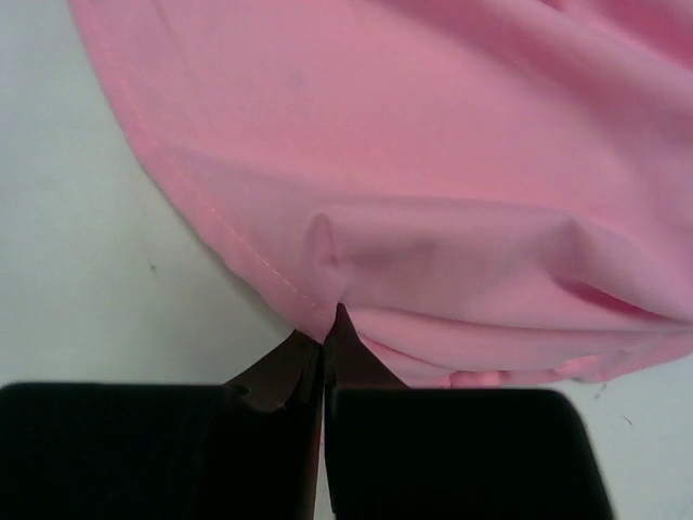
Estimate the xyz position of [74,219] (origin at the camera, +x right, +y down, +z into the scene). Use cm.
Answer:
(-9.6, -1.7, 14.7)

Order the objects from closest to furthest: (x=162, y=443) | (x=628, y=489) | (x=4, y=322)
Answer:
1. (x=162, y=443)
2. (x=4, y=322)
3. (x=628, y=489)

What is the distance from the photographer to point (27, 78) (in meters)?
0.148

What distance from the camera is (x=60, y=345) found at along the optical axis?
0.474ft

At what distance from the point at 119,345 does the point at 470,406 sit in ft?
0.474

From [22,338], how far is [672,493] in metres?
0.451

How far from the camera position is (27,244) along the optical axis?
0.145m

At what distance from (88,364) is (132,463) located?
13.8cm

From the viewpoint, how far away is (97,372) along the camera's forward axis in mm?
145

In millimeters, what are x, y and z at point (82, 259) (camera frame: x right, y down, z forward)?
(-92, -2, 147)

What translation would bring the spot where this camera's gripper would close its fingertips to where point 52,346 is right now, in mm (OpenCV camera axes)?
(-95, 11, -5)

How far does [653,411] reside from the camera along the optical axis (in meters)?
0.343

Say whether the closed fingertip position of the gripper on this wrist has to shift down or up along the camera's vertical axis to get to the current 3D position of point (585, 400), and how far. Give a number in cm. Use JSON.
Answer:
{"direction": "down", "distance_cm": 9.2}

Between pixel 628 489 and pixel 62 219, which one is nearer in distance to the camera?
pixel 62 219

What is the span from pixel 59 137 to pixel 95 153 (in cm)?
1.4

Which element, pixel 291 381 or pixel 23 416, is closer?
pixel 23 416

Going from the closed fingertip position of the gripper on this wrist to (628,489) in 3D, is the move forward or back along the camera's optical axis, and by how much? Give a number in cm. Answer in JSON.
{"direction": "forward", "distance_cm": 18.6}

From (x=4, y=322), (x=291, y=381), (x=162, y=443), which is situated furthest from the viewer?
(x=4, y=322)

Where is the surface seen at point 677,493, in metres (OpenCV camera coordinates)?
(0.267, 0.183, 0.339)

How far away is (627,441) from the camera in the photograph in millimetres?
339

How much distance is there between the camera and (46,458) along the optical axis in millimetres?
30

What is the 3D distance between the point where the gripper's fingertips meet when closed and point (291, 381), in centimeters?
6.9

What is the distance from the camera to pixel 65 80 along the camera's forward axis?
15.0 cm

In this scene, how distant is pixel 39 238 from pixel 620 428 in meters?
0.407

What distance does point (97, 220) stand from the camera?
0.148 meters

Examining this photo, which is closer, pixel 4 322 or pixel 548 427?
pixel 548 427
